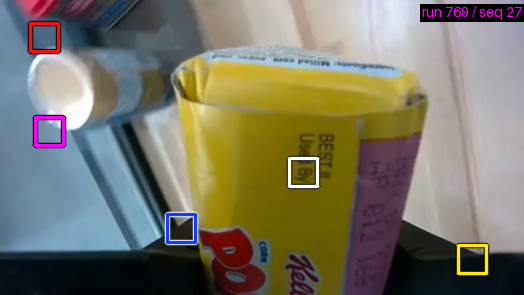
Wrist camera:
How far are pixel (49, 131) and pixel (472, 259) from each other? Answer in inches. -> 18.7
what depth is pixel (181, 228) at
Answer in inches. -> 2.7
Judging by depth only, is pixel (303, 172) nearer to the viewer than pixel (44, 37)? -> Yes
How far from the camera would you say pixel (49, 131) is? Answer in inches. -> 14.6
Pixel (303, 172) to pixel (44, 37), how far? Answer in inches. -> 14.6
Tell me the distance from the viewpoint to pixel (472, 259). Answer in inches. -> 1.7
